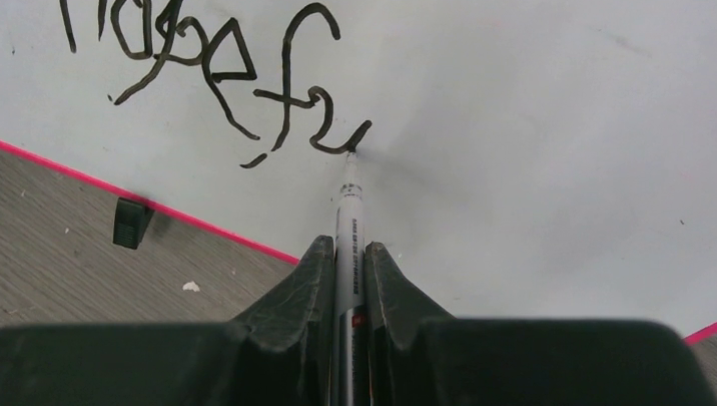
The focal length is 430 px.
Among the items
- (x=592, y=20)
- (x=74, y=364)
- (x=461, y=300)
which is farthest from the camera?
(x=461, y=300)

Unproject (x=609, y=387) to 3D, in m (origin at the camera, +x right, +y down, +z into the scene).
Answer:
(0.018, 0.014, 0.032)

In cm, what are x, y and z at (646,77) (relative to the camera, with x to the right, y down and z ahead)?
(9.2, -4.0, 13.6)

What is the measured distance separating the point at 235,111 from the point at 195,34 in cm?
3.4

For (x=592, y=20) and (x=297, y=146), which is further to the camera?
(x=297, y=146)

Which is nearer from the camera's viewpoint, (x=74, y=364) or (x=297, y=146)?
(x=74, y=364)

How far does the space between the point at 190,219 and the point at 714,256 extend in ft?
0.813

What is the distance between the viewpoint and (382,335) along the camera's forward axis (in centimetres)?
7.3

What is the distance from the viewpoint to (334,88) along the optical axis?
167mm

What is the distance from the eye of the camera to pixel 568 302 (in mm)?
209

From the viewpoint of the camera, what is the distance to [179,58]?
0.176m

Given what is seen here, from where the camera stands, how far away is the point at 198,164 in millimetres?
213

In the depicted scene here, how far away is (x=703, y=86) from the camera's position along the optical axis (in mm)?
133

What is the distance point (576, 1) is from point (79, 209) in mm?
277

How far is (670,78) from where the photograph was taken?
0.439 feet

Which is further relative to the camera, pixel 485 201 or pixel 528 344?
pixel 485 201

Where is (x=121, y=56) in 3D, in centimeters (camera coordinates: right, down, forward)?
(-10.0, -6.2, 18.2)

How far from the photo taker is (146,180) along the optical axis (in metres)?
0.230

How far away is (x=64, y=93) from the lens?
0.204 metres

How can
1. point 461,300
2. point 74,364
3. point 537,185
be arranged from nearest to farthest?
point 74,364
point 537,185
point 461,300

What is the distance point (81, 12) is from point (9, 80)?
6.8 centimetres

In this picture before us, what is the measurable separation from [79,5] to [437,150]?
0.154 meters

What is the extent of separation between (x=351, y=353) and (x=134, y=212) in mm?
175
